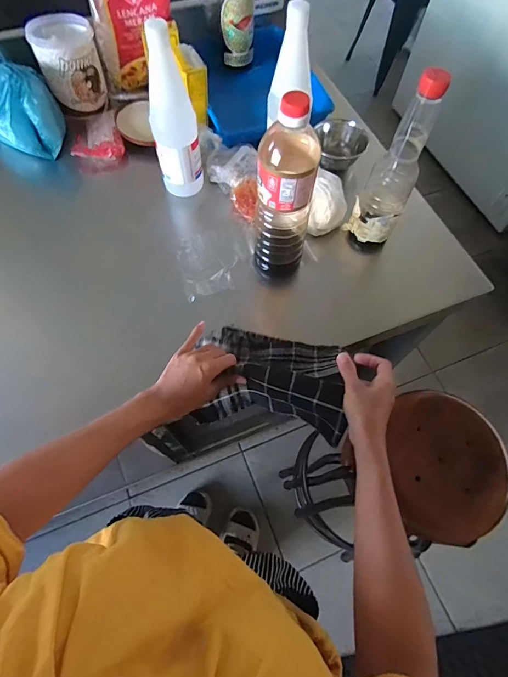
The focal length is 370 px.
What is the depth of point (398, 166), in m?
0.506
